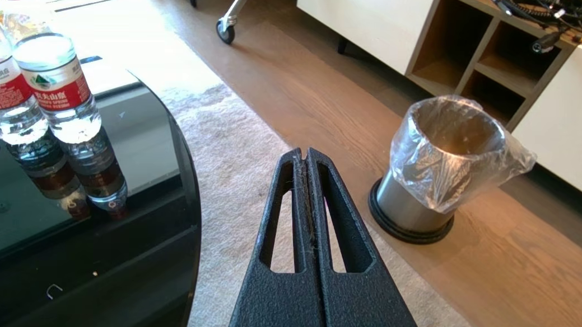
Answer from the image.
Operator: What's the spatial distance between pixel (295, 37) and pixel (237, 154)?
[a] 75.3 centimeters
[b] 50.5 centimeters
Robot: a
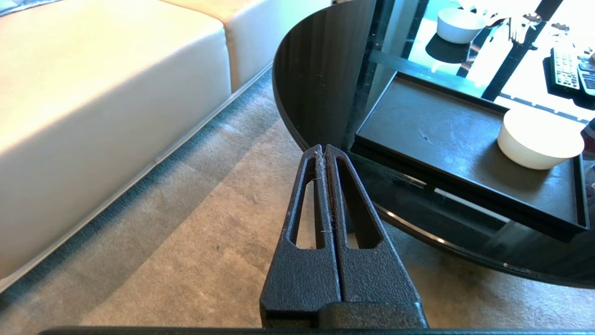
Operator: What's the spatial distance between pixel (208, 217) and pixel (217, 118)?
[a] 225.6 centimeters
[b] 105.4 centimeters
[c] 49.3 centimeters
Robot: c
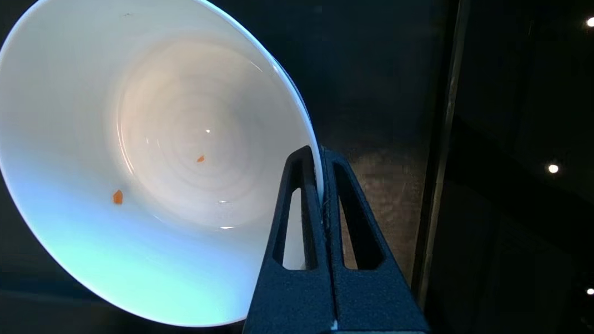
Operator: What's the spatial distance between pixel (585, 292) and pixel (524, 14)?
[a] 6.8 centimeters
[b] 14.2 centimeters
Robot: b
